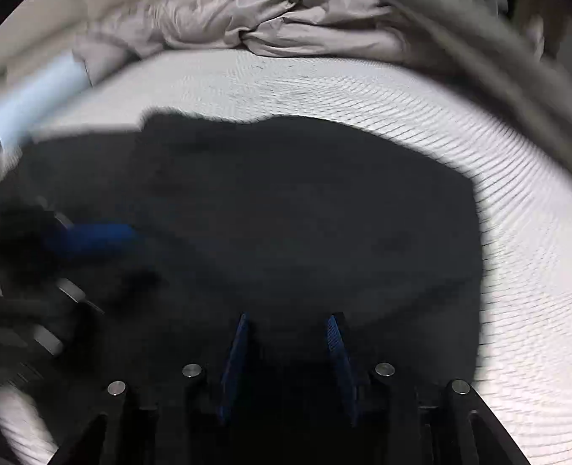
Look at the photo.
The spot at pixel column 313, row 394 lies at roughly 10 cm from the camera.
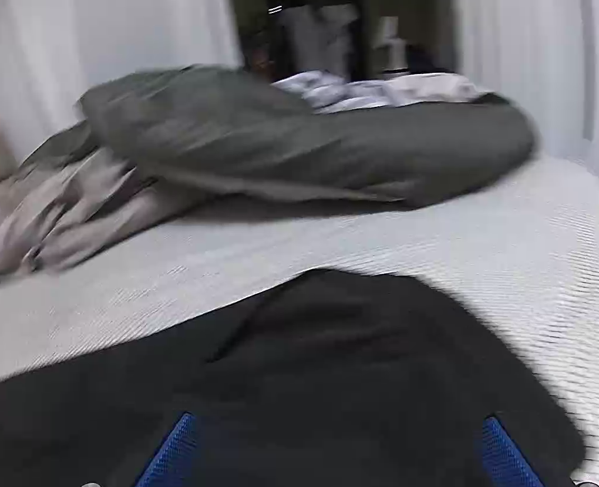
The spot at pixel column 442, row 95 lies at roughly 116 cm from the camera.
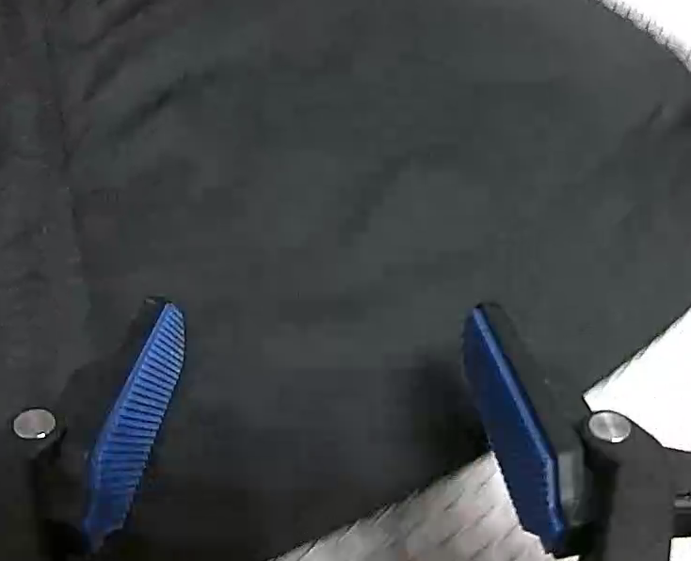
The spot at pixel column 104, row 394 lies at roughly 9 cm from the camera.
